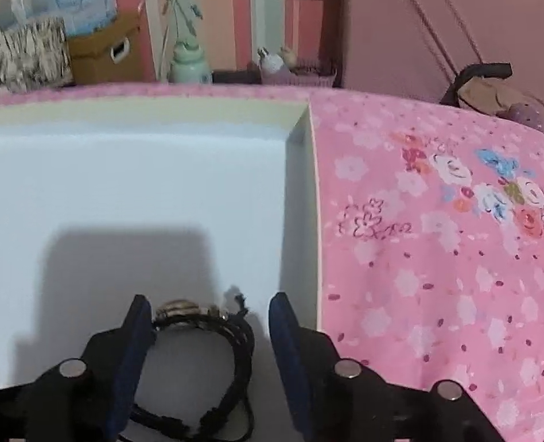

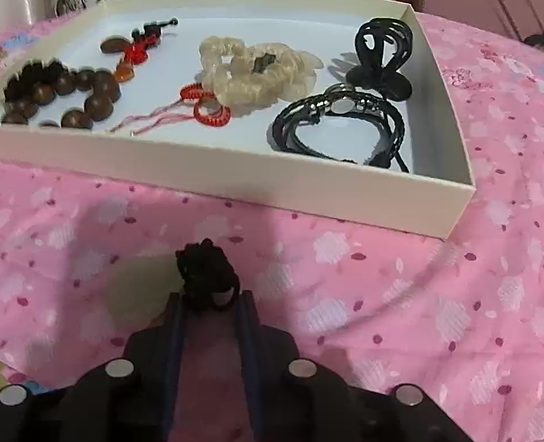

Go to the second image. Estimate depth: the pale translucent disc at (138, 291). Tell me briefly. That's 13.2 cm.
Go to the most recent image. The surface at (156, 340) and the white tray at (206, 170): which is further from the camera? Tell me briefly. That's the white tray at (206, 170).
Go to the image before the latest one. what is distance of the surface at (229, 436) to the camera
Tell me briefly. It's 12.5 cm away.
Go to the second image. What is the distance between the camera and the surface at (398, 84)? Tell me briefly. 21.1 cm.
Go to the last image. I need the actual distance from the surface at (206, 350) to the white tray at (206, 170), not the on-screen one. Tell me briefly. Estimated: 7.5 cm.
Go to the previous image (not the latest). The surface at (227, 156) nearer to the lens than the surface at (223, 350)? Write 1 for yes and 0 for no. 0
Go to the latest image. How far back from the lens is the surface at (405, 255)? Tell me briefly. Roughly 14.2 cm from the viewpoint.
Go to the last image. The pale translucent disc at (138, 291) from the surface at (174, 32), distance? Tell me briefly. Straight line: 26.7 cm.
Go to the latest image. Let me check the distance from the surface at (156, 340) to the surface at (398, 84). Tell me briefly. Roughly 20.7 cm in a straight line.
